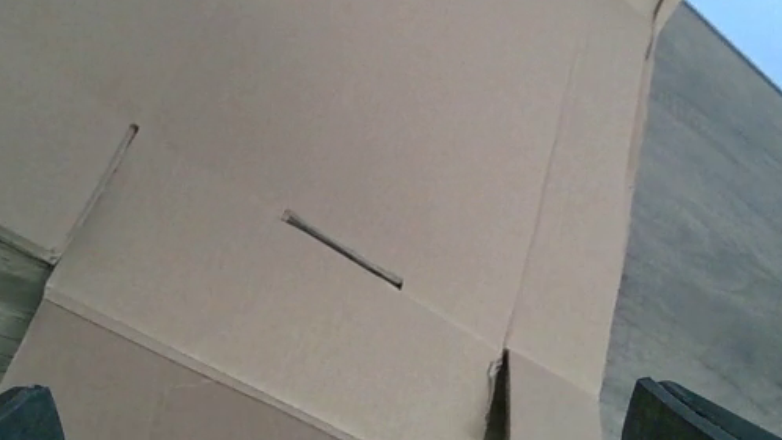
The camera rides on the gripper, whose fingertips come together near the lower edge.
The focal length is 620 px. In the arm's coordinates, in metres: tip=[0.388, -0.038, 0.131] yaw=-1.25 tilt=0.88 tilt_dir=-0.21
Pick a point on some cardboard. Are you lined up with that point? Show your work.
Cardboard: at (295, 76)
Going straight down, the gripper lands at: (154, 403)
Error right in the picture: about 0.051 m
Error up in the picture: about 0.125 m
Picture right, in the arm's axes = (cos(yaw), sin(yaw)) = (cos(-1.25), sin(-1.25)) = (0.315, -0.949)
Picture up, in the arm's axes = (-sin(yaw), cos(yaw)) = (0.949, 0.315)
Move = error right * picture right + error up * picture up = 0.051 * (0.315, -0.949) + 0.125 * (0.949, 0.315) = (0.135, -0.009) m
New position = tip + move = (0.388, -0.038) + (0.135, -0.009) = (0.523, -0.047) m
Length of the move = sqrt(0.135^2 + (-0.009)^2) = 0.135 m
Lined up (within 0.02 m)? 0.135 >= 0.02, so no
